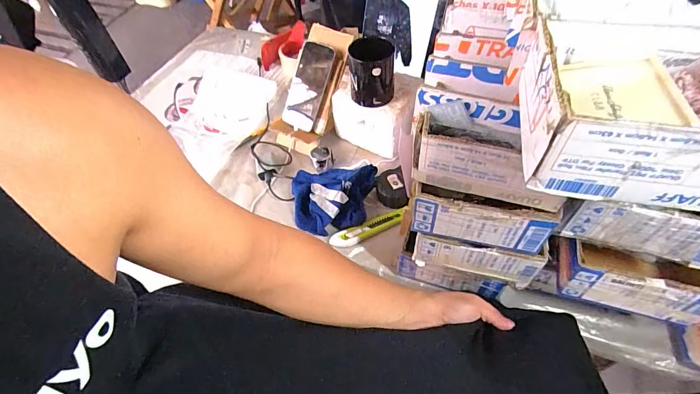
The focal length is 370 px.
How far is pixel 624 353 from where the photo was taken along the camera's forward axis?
517mm

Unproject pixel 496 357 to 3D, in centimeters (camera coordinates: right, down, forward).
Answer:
(16.9, 18.6, 42.4)

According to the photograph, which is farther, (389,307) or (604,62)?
(389,307)

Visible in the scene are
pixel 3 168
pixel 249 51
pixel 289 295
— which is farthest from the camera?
pixel 249 51

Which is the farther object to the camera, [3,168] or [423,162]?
[423,162]

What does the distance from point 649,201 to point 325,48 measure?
0.622 meters

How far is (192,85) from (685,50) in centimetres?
100.0

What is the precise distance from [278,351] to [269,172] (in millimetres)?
402

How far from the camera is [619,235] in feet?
1.382

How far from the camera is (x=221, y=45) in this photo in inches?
43.36

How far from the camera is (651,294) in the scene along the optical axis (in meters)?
0.428

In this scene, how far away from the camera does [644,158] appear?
0.811 feet

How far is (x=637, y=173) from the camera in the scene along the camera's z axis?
260 millimetres

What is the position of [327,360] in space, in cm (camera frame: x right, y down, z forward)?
(-2.5, 18.3, 41.0)

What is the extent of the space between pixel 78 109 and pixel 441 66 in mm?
351

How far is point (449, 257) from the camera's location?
0.482 metres

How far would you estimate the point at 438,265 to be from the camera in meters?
0.518

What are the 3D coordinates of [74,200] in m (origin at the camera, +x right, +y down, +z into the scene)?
(-0.145, 0.002, 0.193)

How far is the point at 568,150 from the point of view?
0.257 m

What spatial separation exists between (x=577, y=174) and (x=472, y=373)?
252 millimetres

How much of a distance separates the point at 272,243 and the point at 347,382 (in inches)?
6.80

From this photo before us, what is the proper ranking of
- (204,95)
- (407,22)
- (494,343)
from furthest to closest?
(204,95) > (407,22) > (494,343)

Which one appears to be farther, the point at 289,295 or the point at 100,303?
the point at 289,295
